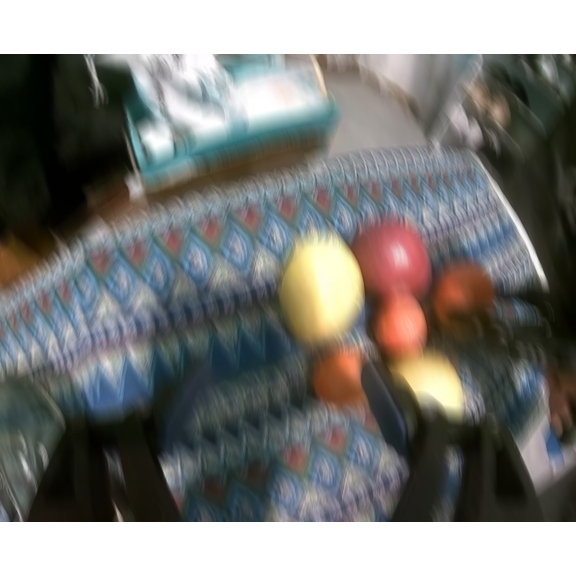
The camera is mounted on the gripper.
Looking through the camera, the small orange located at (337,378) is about 0.158 meters away.
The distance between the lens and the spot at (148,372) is 0.159 meters.
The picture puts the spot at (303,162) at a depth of 0.444 meters.
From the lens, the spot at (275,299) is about 0.209 meters away.
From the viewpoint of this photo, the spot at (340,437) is 0.175 meters away.
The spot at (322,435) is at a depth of 0.173 meters.
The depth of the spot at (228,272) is 0.207 meters.
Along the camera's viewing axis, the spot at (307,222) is 0.225 meters out.
